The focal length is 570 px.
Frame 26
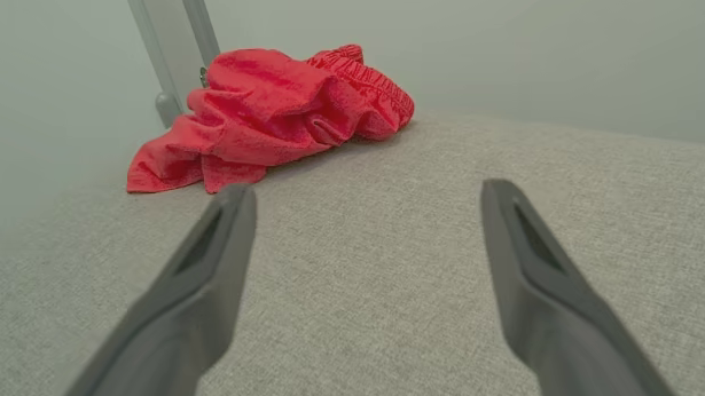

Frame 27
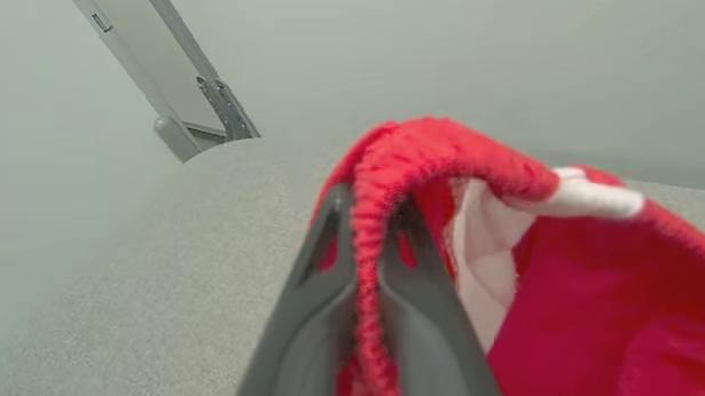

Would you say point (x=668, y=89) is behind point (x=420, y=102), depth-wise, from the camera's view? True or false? false
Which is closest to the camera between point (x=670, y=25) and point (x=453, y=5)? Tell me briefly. Going with point (x=670, y=25).
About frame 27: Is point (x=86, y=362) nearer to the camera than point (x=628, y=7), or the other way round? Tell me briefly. Point (x=86, y=362), I think.
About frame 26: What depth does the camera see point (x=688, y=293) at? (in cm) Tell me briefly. Approximately 26.2 cm.
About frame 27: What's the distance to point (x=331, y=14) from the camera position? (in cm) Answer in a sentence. Point (x=331, y=14) sits about 78.3 cm away.
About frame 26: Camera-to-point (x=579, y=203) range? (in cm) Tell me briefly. Maybe 33.9 cm.
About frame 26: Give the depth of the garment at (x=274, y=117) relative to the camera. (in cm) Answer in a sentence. That's 41.4 cm.
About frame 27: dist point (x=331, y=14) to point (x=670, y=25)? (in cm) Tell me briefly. Roughly 42.9 cm.
